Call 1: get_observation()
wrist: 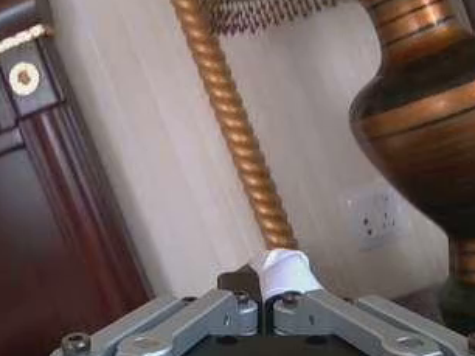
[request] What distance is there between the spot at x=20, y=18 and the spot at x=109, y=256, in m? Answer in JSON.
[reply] {"answer_m": 0.36}
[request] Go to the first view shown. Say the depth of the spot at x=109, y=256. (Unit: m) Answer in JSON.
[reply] {"answer_m": 0.89}
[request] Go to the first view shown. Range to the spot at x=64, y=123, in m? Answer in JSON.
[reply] {"answer_m": 0.86}
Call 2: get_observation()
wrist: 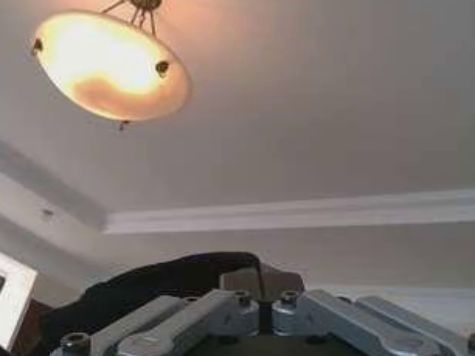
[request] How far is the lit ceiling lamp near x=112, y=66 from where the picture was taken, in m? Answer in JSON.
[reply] {"answer_m": 1.95}
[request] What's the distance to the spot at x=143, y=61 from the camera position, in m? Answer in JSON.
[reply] {"answer_m": 1.91}
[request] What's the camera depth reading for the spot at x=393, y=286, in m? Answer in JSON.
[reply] {"answer_m": 4.01}
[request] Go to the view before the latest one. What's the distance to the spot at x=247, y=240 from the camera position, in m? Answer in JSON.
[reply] {"answer_m": 0.96}
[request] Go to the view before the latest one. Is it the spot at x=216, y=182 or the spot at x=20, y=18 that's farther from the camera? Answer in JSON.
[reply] {"answer": "spot at x=216, y=182"}
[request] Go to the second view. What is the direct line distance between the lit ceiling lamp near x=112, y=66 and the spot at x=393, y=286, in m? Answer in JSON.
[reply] {"answer_m": 2.72}
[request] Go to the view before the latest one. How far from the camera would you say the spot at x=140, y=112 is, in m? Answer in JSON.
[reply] {"answer_m": 0.95}
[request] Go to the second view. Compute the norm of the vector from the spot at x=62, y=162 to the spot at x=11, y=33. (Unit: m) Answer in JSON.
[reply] {"answer_m": 1.29}
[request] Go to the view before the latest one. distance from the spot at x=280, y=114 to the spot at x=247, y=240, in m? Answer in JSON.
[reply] {"answer_m": 0.20}
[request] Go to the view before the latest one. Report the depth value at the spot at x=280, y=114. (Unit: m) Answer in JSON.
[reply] {"answer_m": 0.94}
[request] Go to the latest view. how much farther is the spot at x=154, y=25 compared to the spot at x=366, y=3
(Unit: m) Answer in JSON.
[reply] {"answer_m": 0.37}
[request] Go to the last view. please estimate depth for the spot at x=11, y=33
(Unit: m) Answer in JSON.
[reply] {"answer_m": 2.67}
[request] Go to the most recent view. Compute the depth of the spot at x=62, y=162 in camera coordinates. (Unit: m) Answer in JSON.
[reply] {"answer_m": 3.83}
